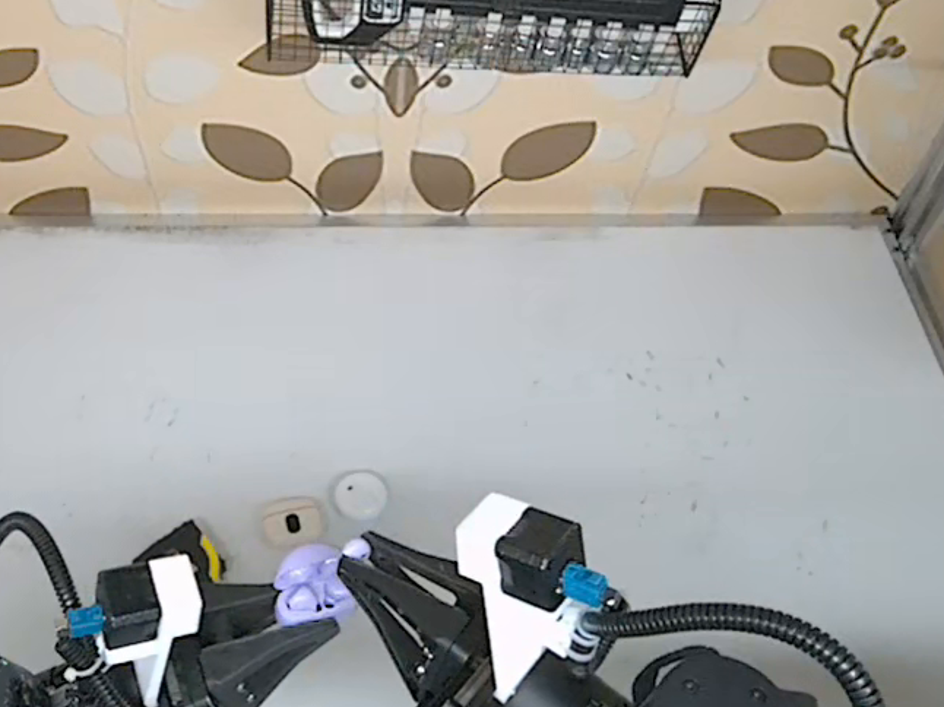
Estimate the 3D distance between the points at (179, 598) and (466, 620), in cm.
14.0
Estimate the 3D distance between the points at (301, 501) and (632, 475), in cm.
30.8
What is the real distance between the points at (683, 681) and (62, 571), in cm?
30.0
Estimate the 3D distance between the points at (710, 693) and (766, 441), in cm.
67.1
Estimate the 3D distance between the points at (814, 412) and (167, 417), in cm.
64.1
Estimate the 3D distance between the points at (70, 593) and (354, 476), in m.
0.481
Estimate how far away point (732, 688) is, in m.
0.427
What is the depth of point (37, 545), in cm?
55.4
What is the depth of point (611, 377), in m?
1.093
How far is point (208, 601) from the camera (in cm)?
59.1
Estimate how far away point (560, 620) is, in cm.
45.5
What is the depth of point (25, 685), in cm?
54.3
